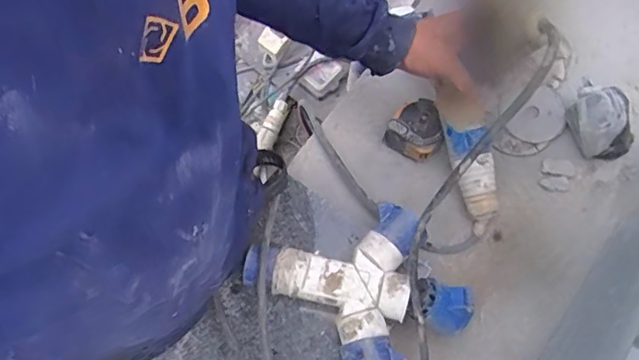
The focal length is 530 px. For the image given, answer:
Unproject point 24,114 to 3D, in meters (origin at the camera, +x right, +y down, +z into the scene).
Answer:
(-0.118, -0.025, 0.223)

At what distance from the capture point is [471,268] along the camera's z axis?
2.029ft

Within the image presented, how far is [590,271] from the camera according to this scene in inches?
23.23

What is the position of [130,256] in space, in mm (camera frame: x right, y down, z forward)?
(-116, 48, 333)

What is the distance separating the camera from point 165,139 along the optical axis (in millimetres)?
321

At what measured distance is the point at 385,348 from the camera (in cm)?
51.9

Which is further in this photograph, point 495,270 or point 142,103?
point 495,270

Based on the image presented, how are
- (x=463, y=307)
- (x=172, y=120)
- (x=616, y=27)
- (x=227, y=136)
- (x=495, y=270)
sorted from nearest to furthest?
(x=172, y=120), (x=227, y=136), (x=463, y=307), (x=495, y=270), (x=616, y=27)

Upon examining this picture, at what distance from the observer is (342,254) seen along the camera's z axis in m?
0.601

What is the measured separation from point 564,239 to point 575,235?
16 mm

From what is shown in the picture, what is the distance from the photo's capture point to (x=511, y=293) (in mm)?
601

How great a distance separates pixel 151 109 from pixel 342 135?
16.29 inches

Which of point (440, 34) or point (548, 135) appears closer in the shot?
point (440, 34)

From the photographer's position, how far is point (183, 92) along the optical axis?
31.6 centimetres

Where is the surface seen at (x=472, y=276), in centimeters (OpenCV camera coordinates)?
(18.1, 11.6, 61.5)

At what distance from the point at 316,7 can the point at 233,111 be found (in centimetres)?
20.8

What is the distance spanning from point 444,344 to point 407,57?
318mm

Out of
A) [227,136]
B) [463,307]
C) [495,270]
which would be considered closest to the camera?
[227,136]

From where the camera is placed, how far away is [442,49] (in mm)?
573

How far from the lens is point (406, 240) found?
1.820 feet

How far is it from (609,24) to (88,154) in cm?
74.5

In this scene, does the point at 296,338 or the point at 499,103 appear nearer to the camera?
the point at 296,338

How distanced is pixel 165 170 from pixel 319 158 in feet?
1.208
